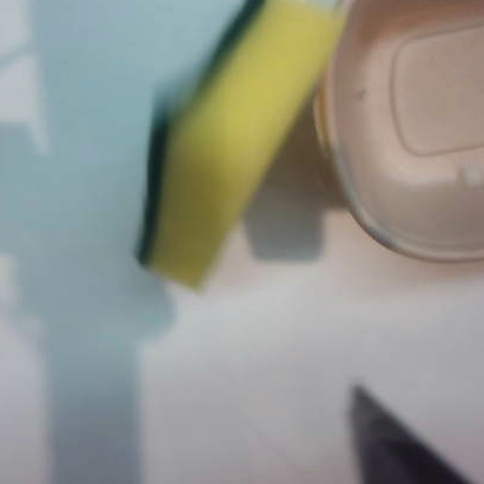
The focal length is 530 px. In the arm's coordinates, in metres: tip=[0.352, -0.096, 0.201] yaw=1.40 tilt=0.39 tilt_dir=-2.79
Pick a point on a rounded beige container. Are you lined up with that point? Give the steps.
Rounded beige container: at (433, 113)
Going straight down, the gripper lands at: (235, 226)
Gap right in the image ≈ 0.083 m
Gap up in the image ≈ 0.055 m
Image right, in the arm's axes = (cos(yaw), sin(yaw)) = (cos(1.40), sin(1.40)) = (0.170, 0.985)
Image up, in the arm's axes = (-sin(yaw), cos(yaw)) = (-0.985, 0.170)
Move = gap right × image right + gap up × image up = 0.083 × (0.170, 0.985) + 0.055 × (-0.985, 0.170) = (-0.040, 0.091) m
New position = tip + move = (0.352, -0.096) + (-0.040, 0.091) = (0.312, -0.005) m
Distance to move = √((-0.040)² + 0.091²) = 0.099 m
Lined up (within 0.02 m)? 0.099 ≥ 0.02, so no
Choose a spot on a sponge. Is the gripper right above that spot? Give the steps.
Sponge: at (216, 141)
Going straight down, the gripper lands at: (235, 226)
Gap right in the image ≈ 0.006 m, ignoring height (the point only appears left of the landing spot because of the viewpoint)
Gap up in the image ≈ 0.046 m
Image right, in the arm's axes = (cos(yaw), sin(yaw)) = (cos(1.40), sin(1.40)) = (0.170, 0.985)
Image up, in the arm's axes = (-sin(yaw), cos(yaw)) = (-0.985, 0.170)
Move = gap right × image right + gap up × image up = 0.006 × (0.170, 0.985) + 0.046 × (-0.985, 0.170) = (-0.044, 0.014) m
New position = tip + move = (0.352, -0.096) + (-0.044, 0.014) = (0.308, -0.082) m
Distance to move = √((-0.044)² + 0.014²) = 0.046 m
Lined up (within 0.02 m)? 0.046 ≥ 0.02, so no
